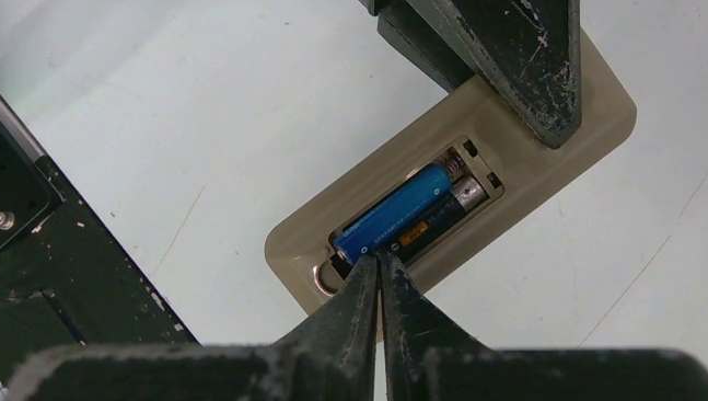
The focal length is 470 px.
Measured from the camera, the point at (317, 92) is 14.1 in away.
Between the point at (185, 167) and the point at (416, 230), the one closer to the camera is the point at (416, 230).
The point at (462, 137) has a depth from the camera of 5.9 in.
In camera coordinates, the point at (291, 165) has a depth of 13.7 in.
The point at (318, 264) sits 6.0 in from the camera.
